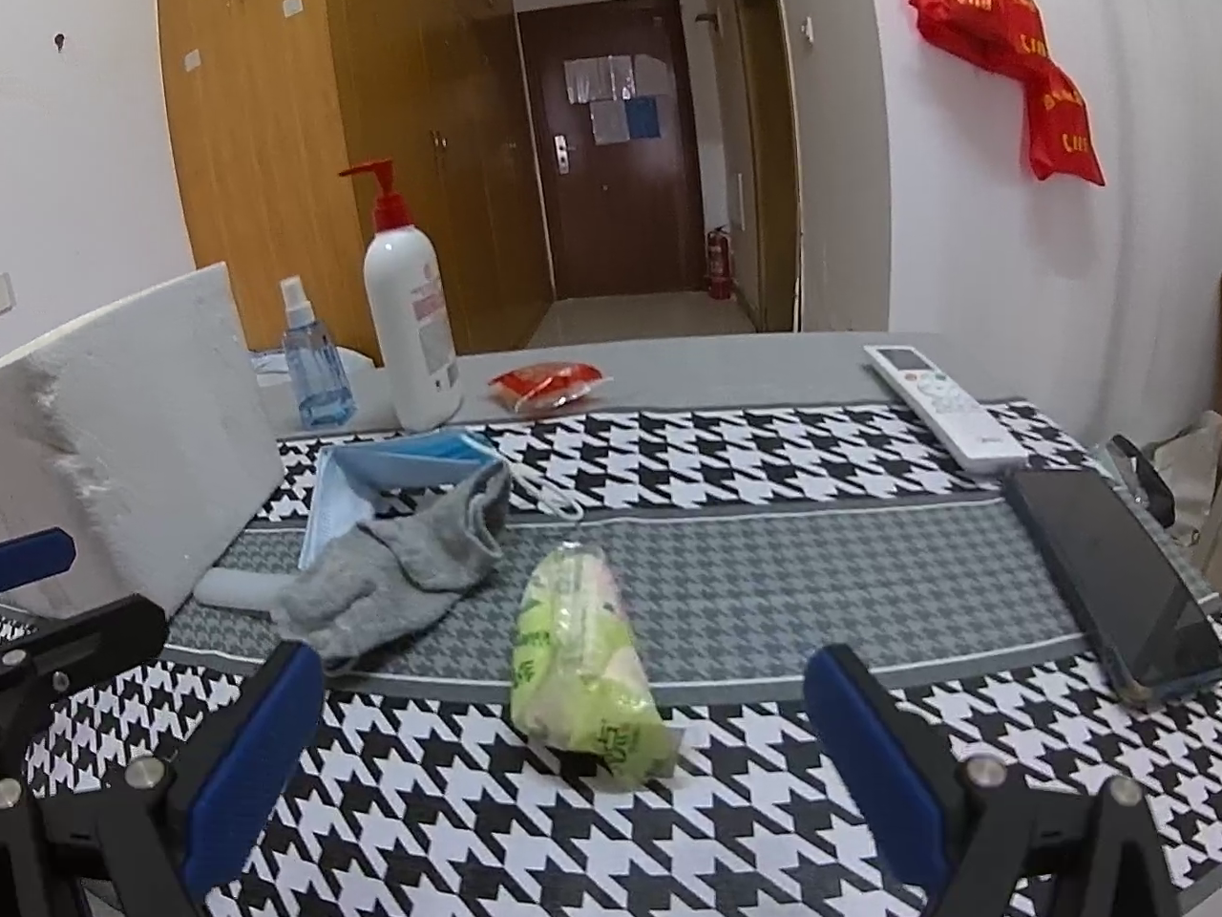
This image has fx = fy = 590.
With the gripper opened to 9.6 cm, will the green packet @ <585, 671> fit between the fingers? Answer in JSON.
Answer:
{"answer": true}
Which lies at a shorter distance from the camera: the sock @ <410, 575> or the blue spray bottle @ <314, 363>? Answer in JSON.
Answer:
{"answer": "sock"}
